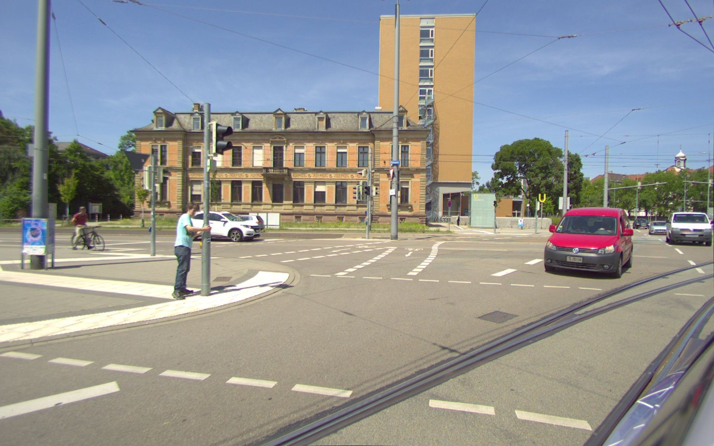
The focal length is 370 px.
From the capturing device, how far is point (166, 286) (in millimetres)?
7566

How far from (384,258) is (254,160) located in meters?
35.8

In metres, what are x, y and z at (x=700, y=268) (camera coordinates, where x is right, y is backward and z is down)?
(10.42, -11.04, 1.44)

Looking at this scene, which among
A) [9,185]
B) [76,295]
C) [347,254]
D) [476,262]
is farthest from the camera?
[9,185]

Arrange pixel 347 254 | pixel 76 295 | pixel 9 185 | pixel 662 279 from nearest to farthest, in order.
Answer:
pixel 76 295 → pixel 662 279 → pixel 347 254 → pixel 9 185

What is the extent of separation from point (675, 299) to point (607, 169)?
1963 inches

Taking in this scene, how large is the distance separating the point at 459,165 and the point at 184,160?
156ft

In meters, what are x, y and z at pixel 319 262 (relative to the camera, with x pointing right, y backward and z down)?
(-1.07, -12.01, 1.38)

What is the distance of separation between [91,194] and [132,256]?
4570cm

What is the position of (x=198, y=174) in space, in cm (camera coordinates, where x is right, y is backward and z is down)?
(-1900, -4557, -520)

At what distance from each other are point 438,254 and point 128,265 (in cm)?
1014

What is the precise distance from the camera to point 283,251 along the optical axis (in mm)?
15261

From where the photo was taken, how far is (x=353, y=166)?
4401 cm

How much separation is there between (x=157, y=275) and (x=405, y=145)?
1461 inches

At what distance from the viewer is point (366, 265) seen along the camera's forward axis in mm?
11324

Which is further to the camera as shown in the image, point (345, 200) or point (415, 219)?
point (345, 200)

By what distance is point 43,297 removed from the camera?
20.6 ft

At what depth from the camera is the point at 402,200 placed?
43.4m

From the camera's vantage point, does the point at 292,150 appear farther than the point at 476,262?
Yes

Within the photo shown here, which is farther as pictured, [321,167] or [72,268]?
[321,167]

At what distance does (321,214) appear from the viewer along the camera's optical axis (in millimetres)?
44392

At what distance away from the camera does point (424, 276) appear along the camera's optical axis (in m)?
9.29

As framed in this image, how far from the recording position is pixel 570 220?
11.6m
